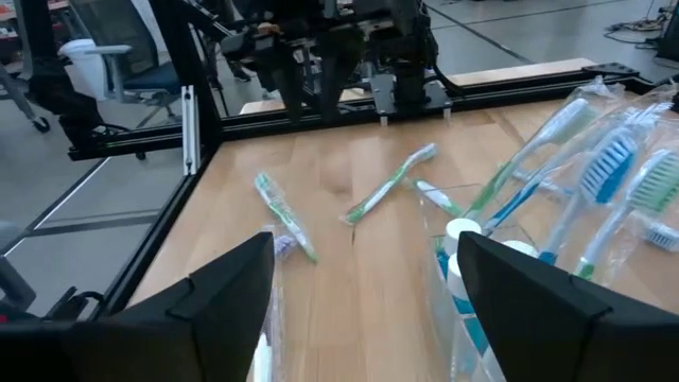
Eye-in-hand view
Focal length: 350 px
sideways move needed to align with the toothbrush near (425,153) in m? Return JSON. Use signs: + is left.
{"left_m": -0.112}
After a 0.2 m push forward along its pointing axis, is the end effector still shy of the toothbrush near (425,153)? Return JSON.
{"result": true}
